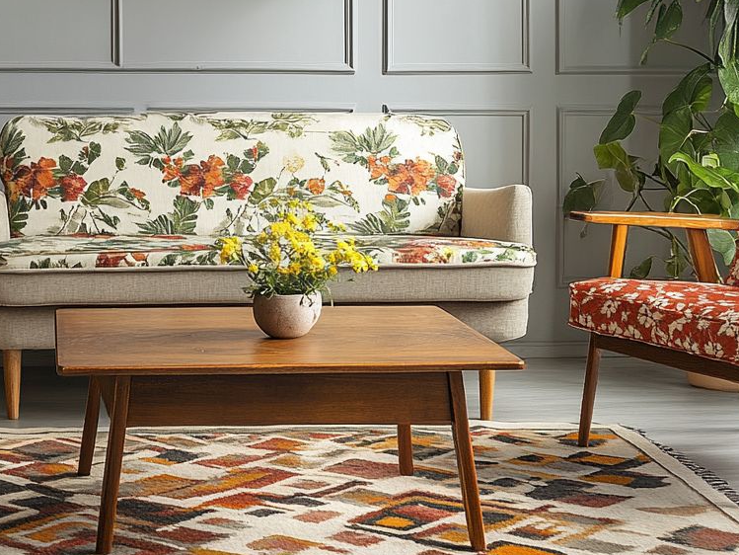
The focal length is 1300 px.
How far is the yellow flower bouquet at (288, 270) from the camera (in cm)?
263.1
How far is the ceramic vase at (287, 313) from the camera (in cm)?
261.5
